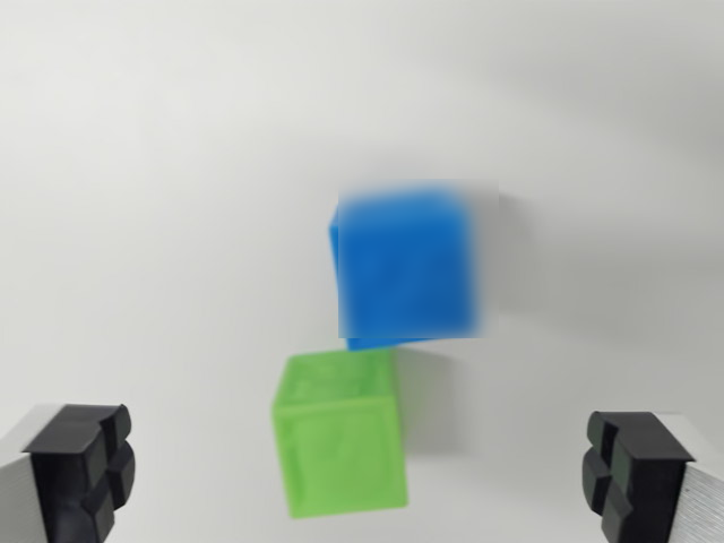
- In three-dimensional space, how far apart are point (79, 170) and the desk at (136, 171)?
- 2.6 centimeters
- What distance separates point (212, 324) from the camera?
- 28.7 centimeters
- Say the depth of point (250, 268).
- 28.0 centimeters
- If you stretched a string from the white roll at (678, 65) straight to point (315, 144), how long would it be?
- not in this picture
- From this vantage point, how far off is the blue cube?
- 23.0 centimeters
